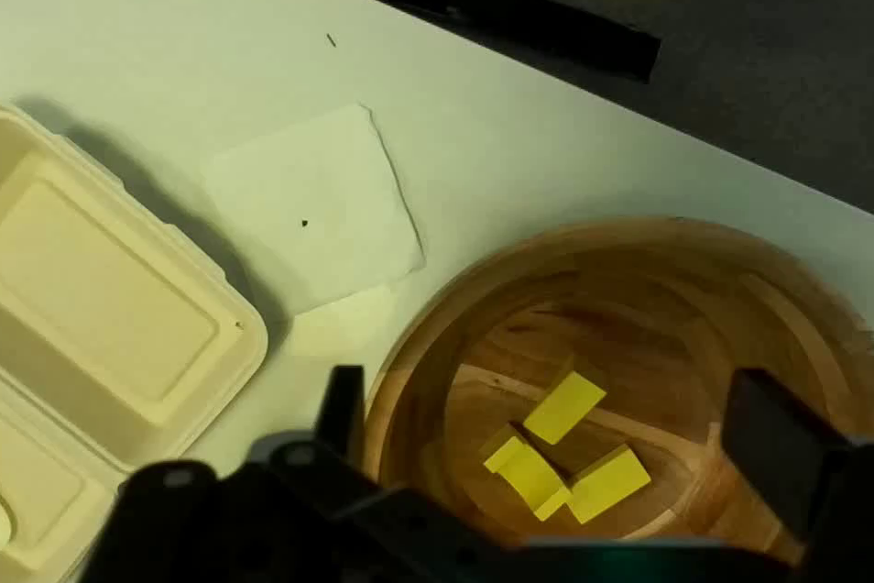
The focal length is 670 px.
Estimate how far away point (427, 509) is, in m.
0.094
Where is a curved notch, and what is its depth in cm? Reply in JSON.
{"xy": [528, 476], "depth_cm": 47.0}
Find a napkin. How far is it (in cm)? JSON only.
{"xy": [321, 204], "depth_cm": 46.9}
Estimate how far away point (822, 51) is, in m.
1.171
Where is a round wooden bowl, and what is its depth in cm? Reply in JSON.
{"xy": [655, 236], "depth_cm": 36.0}
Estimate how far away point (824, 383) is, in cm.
38.2
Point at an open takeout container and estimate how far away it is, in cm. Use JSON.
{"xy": [92, 282], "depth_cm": 48.3}
